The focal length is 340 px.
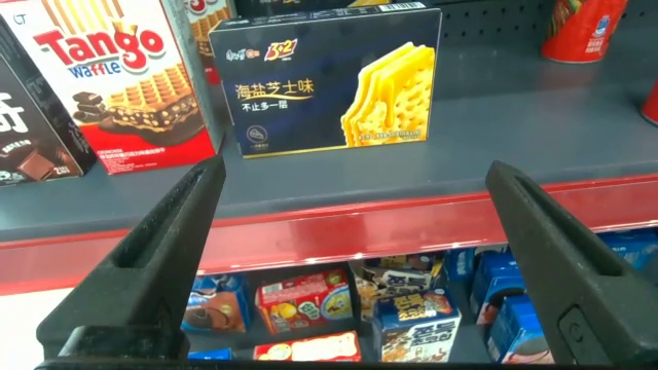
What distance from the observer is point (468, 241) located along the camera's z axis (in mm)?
248

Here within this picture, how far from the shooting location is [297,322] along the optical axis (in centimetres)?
60.4

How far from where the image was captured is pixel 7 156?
0.875ft

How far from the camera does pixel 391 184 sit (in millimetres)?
246

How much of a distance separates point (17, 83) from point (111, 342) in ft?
0.891

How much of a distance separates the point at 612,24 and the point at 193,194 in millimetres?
474

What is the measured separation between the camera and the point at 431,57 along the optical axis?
0.244m

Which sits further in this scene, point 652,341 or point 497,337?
point 497,337

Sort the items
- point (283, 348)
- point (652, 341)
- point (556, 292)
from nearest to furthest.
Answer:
1. point (652, 341)
2. point (556, 292)
3. point (283, 348)

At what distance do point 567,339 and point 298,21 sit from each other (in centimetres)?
22.7

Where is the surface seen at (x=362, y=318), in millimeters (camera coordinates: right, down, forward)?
(58, 235, 599)

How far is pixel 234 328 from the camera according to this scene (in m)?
0.606

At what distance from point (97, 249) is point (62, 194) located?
0.068 metres

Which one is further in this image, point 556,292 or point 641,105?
point 641,105

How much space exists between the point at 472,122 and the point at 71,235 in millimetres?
340

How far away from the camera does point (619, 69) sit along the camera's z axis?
372 mm

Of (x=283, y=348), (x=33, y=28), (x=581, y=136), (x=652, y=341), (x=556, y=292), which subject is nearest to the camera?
(x=652, y=341)

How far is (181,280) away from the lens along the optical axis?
0.091 meters

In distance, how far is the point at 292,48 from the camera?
0.779ft

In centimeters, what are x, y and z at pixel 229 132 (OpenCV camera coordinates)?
(-9.7, -5.4, 32.4)

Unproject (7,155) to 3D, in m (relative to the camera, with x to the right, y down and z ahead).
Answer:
(-0.262, -0.026, 0.266)

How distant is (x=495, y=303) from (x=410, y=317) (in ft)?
0.574

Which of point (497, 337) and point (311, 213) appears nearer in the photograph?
point (311, 213)
